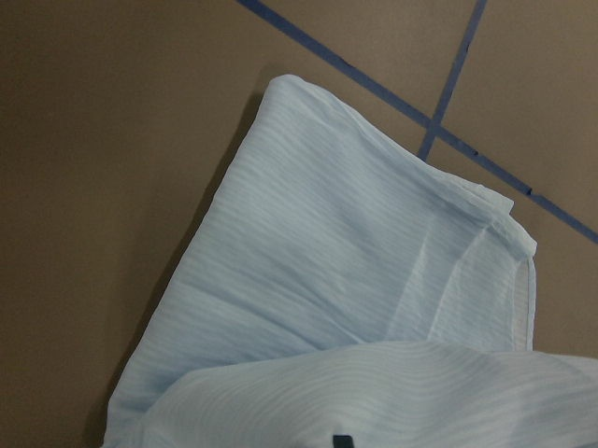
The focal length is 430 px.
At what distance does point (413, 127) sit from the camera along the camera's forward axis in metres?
0.363

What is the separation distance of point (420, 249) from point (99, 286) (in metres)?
0.246

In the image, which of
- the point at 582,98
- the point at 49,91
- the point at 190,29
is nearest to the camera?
the point at 49,91

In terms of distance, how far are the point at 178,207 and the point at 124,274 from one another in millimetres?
56

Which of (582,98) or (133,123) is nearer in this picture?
(133,123)

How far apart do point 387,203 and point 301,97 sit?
109 mm

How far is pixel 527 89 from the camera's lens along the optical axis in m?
0.407

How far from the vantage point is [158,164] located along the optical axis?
0.292 m

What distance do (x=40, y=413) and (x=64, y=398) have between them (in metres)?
0.015

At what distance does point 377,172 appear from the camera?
350 millimetres

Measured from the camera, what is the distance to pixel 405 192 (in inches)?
14.15

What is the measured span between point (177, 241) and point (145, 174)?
50mm

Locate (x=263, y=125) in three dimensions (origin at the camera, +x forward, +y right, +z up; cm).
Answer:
(31.3, -2.6, 7.3)

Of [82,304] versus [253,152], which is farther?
[253,152]

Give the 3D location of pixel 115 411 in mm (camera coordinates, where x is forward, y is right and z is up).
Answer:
(281, -119, -120)

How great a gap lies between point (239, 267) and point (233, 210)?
0.041 meters

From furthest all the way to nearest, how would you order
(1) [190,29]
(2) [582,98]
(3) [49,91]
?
(2) [582,98]
(1) [190,29]
(3) [49,91]

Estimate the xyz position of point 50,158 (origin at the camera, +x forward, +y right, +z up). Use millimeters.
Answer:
(270, -155, 43)

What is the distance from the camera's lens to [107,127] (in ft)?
0.922

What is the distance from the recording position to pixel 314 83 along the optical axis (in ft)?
1.088

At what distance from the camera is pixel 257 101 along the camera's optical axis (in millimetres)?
316

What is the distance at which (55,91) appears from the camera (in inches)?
10.63

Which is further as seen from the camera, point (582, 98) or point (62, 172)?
point (582, 98)
